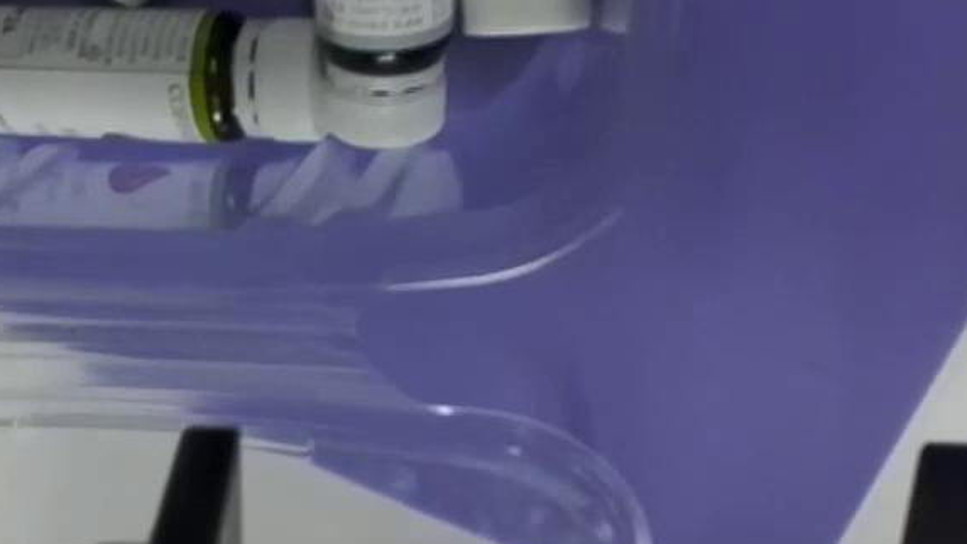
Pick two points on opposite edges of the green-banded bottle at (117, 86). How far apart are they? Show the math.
Real size ≈ 2.3 cm
Edge pixels: (117, 138), (119, 9)
Size in pixels = √((119 − 117)² + (138 − 9)²) = 129 px
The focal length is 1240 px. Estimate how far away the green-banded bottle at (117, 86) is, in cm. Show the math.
Depth = focal length × real size ÷ size in pixels = 1240 × 2.3 ÷ 129 = 22.1 cm
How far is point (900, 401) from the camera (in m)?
0.229
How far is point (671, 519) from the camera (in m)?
0.247
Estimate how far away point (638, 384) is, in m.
0.241
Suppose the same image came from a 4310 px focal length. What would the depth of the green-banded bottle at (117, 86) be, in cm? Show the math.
Depth = focal length × real size ÷ size in pixels = 4310 × 2.3 ÷ 129 = 76.8 cm
